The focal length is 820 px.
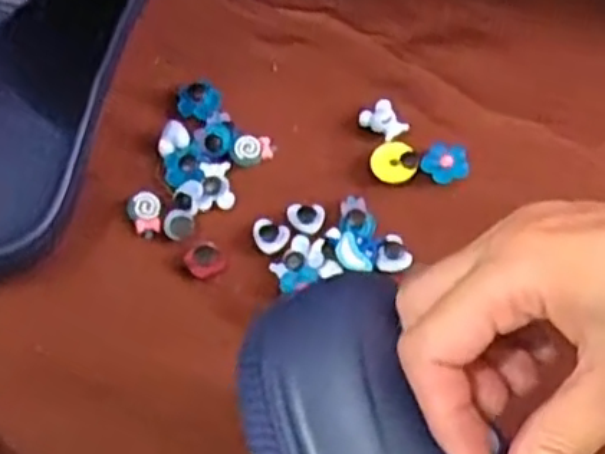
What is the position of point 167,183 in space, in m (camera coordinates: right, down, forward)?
(-0.075, -0.024, 0.461)

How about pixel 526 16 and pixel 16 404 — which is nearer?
pixel 16 404

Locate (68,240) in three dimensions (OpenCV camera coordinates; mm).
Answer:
(-128, 7, 454)

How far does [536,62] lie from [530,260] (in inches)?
11.11

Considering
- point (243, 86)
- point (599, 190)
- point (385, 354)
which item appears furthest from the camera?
point (243, 86)

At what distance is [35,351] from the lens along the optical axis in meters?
0.417

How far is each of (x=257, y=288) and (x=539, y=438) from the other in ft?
0.662

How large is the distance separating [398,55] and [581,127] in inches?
4.49

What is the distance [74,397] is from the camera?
1.330 feet

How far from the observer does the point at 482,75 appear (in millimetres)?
475

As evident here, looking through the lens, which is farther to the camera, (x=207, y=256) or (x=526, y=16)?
(x=526, y=16)

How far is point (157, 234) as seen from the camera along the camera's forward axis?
17.46 inches

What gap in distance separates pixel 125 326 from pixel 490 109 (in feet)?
0.769

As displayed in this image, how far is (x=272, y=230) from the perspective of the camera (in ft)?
1.413

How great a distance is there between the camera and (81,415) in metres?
0.402

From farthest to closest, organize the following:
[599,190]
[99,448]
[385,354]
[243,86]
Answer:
1. [243,86]
2. [599,190]
3. [99,448]
4. [385,354]

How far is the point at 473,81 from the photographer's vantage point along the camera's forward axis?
1.552 ft

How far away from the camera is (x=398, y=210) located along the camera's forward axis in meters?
0.441

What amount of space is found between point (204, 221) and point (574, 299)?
25.5 cm

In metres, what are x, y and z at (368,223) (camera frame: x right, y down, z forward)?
(0.035, -0.002, 0.434)

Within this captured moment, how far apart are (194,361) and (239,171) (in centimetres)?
11.1

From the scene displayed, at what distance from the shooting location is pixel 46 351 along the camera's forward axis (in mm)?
417

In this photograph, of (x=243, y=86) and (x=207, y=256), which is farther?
(x=243, y=86)
